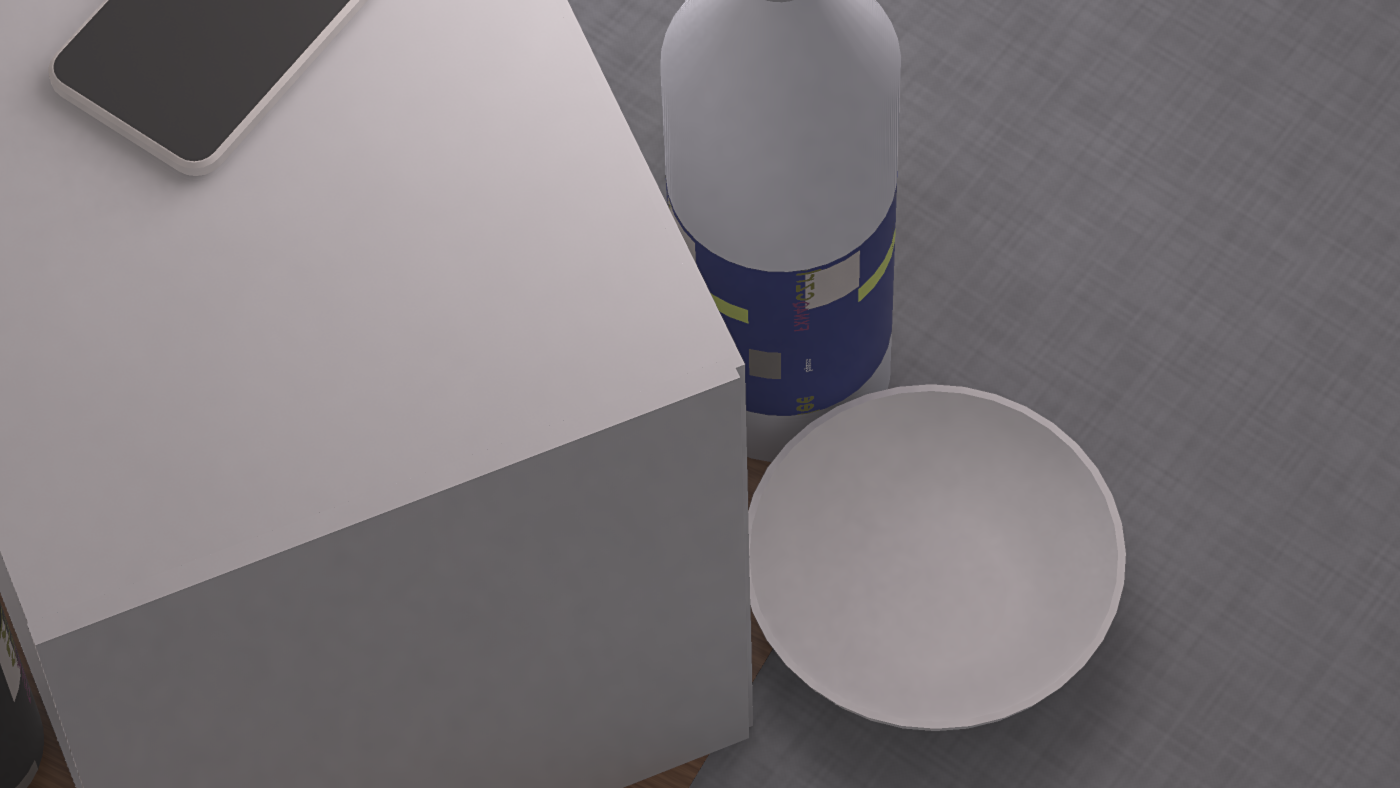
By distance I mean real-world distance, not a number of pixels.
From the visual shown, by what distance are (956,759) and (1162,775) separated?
80mm

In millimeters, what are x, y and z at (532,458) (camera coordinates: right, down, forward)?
(-56, 22, 1557)

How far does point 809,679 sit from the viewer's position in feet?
5.888

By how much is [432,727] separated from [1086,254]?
38.8cm

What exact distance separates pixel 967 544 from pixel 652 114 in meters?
0.242

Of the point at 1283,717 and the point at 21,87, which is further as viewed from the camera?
the point at 1283,717

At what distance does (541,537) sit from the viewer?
1609mm

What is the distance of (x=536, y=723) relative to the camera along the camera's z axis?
5.698ft

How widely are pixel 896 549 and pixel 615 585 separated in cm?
22.6

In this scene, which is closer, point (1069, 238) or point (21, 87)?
point (21, 87)

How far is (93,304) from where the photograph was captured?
1587 millimetres

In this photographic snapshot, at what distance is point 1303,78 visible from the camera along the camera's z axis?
1969 mm

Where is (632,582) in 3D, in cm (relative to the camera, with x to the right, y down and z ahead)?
(-2.4, 6.7, 166.8)

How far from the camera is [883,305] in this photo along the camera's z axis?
1.822 meters

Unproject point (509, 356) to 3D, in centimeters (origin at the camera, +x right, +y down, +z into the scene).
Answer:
(-6.4, -1.3, 157.4)

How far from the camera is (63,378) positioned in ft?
5.163

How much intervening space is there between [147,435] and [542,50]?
0.654 feet

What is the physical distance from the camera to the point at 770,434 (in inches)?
73.45

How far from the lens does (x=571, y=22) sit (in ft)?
5.372

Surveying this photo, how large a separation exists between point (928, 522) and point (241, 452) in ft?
1.297
